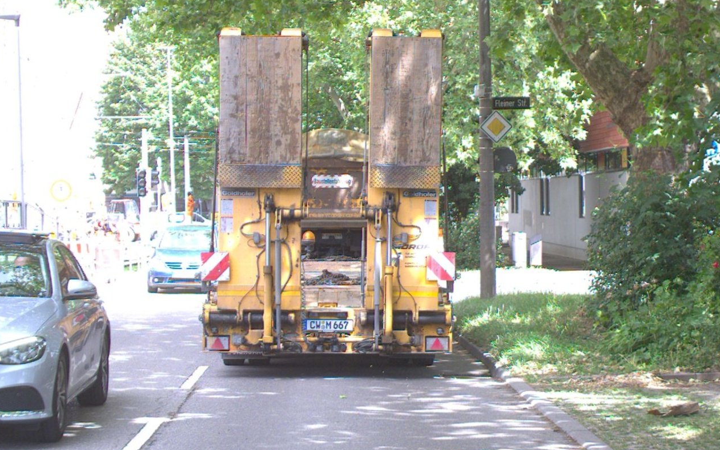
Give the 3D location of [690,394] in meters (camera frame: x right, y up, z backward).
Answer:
(3.05, -1.55, -18.02)

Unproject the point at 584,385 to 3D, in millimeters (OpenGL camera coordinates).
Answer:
(2159, -1530, -18753)

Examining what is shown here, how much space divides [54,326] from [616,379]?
6635 mm

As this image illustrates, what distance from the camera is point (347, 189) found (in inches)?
1197

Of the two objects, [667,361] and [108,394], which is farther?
[667,361]

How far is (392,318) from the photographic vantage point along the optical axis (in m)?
19.4

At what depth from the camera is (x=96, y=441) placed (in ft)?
46.9

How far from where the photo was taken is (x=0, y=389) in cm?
1361

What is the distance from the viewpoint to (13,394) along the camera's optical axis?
1359 centimetres

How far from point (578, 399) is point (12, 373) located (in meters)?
5.95

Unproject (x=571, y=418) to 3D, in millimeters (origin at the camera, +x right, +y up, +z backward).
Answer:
(1728, -1573, -15963)

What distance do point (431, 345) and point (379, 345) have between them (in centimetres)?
52

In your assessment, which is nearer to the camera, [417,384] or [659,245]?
[417,384]

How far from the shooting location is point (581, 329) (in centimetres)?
2322

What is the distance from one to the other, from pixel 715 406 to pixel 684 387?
188 centimetres

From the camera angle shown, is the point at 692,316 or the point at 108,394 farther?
the point at 692,316

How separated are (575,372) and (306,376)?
9.90ft

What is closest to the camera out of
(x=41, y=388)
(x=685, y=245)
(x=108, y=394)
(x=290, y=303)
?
(x=41, y=388)

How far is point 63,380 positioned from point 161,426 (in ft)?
5.45

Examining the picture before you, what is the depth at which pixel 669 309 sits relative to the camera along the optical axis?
22.1 m

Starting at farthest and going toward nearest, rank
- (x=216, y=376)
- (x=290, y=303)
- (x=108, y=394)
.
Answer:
1. (x=216, y=376)
2. (x=290, y=303)
3. (x=108, y=394)

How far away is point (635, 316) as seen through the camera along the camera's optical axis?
895 inches

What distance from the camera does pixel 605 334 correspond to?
23.2 m
